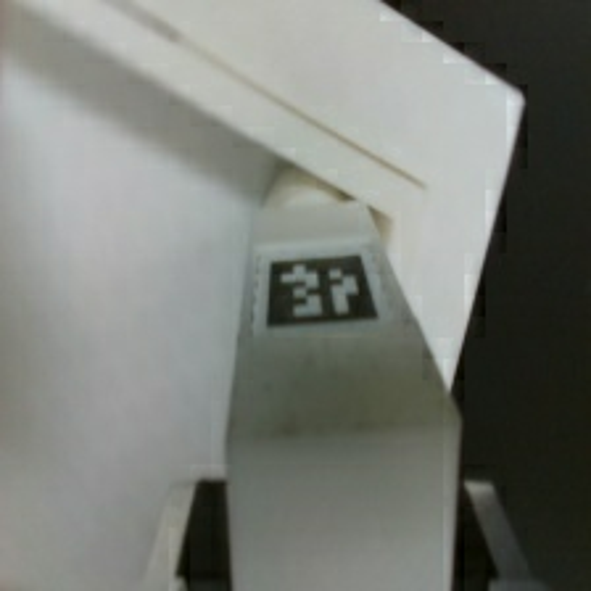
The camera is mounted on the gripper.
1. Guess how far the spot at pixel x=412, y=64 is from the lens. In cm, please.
10.9 cm
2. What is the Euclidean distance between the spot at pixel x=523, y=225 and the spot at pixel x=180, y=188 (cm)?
11.9 cm
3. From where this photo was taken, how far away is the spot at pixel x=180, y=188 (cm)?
13.8 cm
